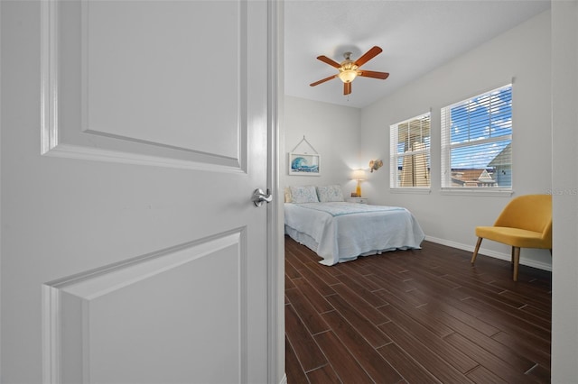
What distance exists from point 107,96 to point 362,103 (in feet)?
18.3

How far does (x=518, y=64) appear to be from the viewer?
2699 mm

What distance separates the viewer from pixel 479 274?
7.72 ft

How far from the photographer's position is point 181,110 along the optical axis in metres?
0.50

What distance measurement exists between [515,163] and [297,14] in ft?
10.7

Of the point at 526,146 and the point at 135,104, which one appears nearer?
the point at 135,104

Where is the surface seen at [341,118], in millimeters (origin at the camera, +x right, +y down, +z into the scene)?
(1302, -1813, 5340)

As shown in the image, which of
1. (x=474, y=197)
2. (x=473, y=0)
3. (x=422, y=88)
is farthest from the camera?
(x=422, y=88)

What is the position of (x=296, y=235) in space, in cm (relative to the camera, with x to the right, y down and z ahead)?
(14, 78, 386)

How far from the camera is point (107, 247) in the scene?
364mm

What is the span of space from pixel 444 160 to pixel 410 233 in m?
1.41

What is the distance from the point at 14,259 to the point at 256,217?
54 cm

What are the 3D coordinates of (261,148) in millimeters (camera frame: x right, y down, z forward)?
(-100, -159, 788)

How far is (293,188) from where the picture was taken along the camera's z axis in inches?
177

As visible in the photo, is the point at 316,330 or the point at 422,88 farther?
the point at 422,88

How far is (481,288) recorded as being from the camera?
2043 mm

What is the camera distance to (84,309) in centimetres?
34

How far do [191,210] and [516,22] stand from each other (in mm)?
4269

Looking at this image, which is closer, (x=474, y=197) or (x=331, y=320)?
(x=331, y=320)

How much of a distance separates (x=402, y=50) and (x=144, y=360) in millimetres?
4130

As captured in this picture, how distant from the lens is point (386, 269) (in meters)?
2.50

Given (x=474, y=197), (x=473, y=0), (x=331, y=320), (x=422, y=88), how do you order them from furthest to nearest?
(x=422, y=88), (x=474, y=197), (x=473, y=0), (x=331, y=320)

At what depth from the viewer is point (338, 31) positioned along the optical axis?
110 inches
